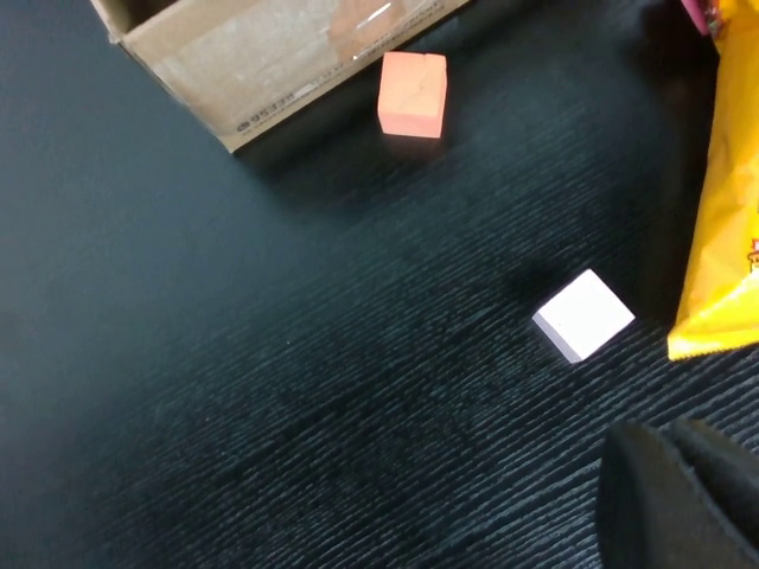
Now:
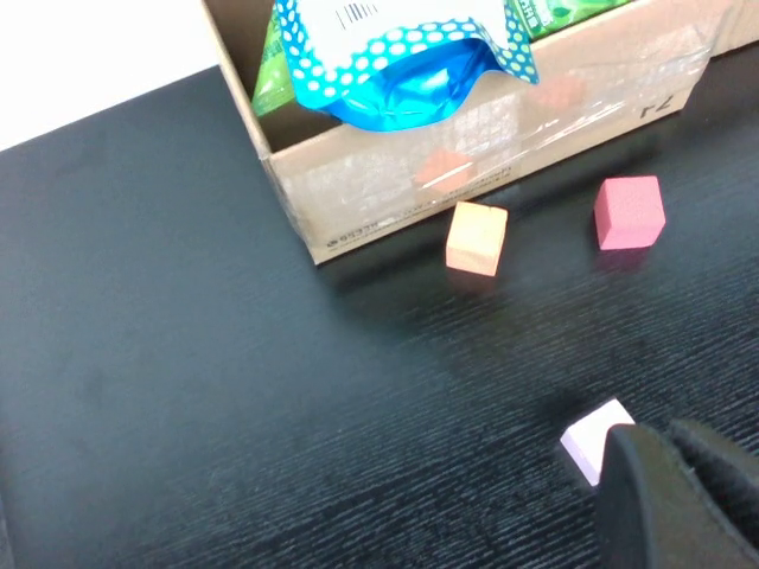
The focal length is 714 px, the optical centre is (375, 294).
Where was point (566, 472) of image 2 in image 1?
[542, 352]
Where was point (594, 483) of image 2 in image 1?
[574, 360]
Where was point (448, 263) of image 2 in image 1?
[385, 130]
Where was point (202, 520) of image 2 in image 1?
[154, 460]
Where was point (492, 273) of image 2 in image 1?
[437, 134]
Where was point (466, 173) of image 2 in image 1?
[388, 16]
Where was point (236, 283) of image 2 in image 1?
[143, 189]
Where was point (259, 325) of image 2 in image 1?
[178, 235]
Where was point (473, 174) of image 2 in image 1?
[399, 15]
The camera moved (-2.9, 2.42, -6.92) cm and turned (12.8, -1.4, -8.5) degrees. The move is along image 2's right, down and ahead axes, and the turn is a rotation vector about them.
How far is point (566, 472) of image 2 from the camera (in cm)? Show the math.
Same point in image 1: (542, 352)
Lens distortion: small
Corrected for the turn = (542, 352) rotated by (-12.8, 1.4, 8.5) degrees = (546, 546)
Shift in y = 546 − 472 = 74 px
Pixels from centre = 546 − 294 = 252 px
Depth = (focal length × move down − pixels from centre × move ahead) ÷ shift = (714 × 2.42 − 252 × (-6.92)) ÷ 74 = (1727.88 − (-1743.84)) ÷ 74 = 3471.72 ÷ 74 = 46.9 cm
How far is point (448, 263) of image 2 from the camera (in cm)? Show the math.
Same point in image 1: (385, 130)
Lens distortion: small
Corrected for the turn = (385, 130) rotated by (-12.8, 1.4, 8.5) degrees = (414, 296)
Shift in x = 414 − 448 = -34 px
Pixels from centre = 414 − 375 = 39 px
Depth = (focal length × move right − pixels from centre × move ahead) ÷ shift = (714 × (-2.9) − 39 × (-6.92)) ÷ (-34) = (-2070.6 − (-269.88)) ÷ (-34) = -1800.72 ÷ (-34) = 53.0 cm
